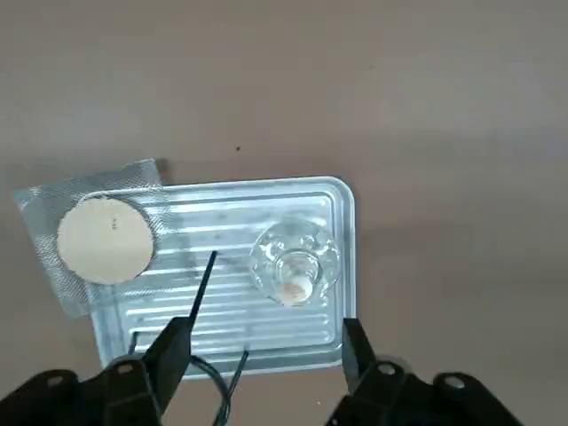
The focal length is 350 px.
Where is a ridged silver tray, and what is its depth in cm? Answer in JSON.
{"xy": [222, 217], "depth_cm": 32.7}
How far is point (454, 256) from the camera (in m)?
0.352
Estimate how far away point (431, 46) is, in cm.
30.6
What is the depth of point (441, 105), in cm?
31.7
